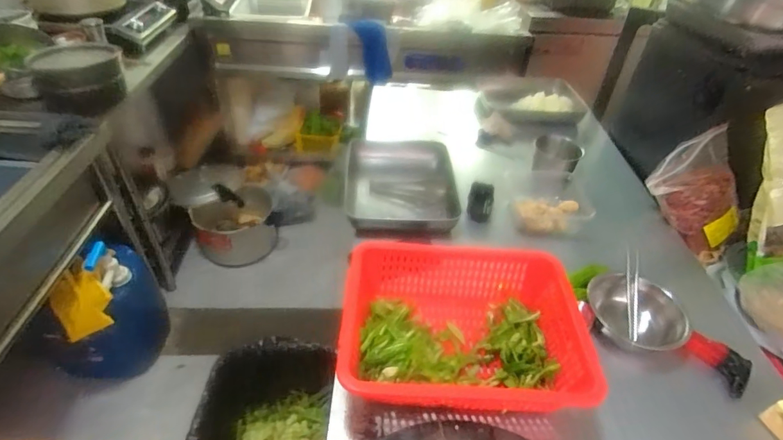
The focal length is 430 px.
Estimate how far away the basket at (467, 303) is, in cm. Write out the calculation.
Endpoints: (336, 359), (606, 378)
Actual size: about 39.6 cm
Size in pixels = sqrt((606 - 336)^2 + (378 - 359)^2) = 271 px
Distance from the camera = focal length * actual size / size in pixels = 430 * 39.6 / 271 = 62.8 cm
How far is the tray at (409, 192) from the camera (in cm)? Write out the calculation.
Endpoints: (344, 187), (457, 187)
Actual size: about 25.5 cm
Size in pixels = 457 - 344 = 113 px
Distance from the camera = focal length * actual size / size in pixels = 430 * 25.5 / 113 = 97.0 cm
